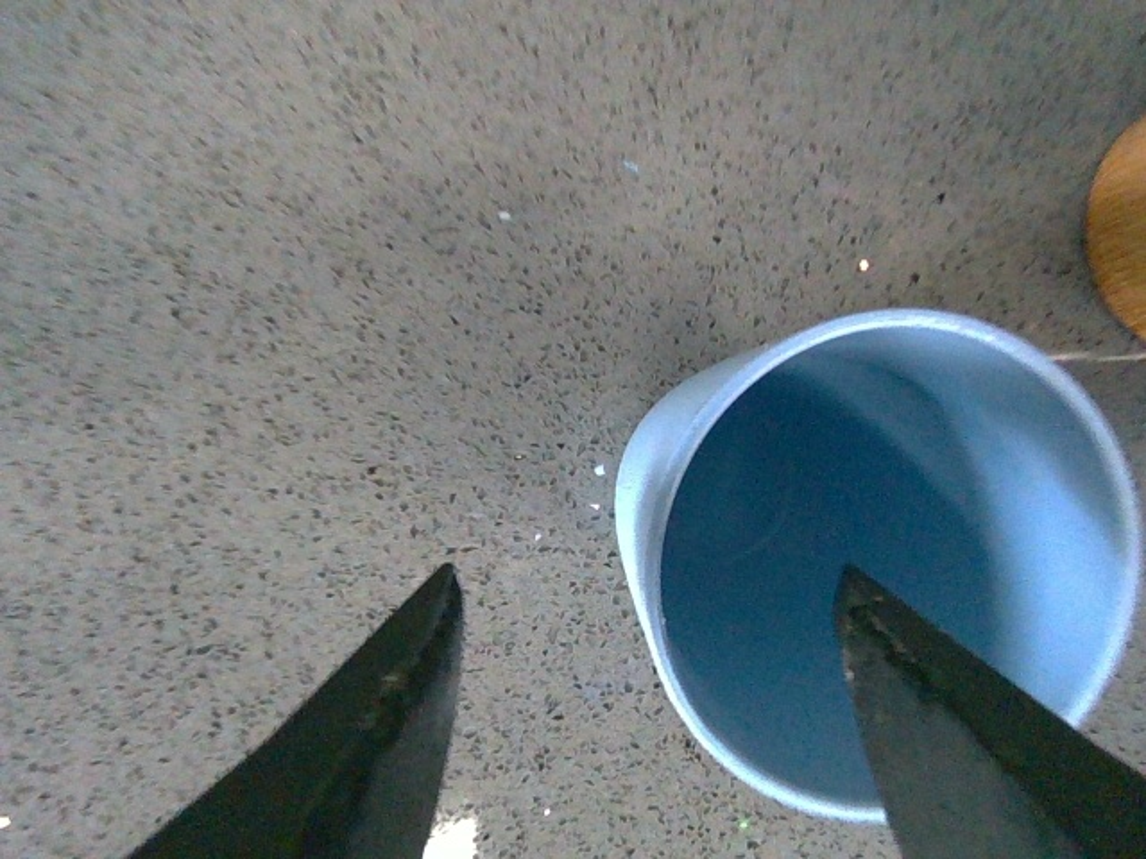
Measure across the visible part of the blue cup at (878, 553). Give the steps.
Physical size ~ 7.2 cm
Opposite edges: (655, 665), (1112, 437)
Size in the image = sqrt((1112 - 655)**2 + (665 - 437)**2) = 511 px
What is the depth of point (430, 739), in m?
0.086
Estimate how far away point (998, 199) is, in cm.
21.0
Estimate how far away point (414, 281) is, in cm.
20.0
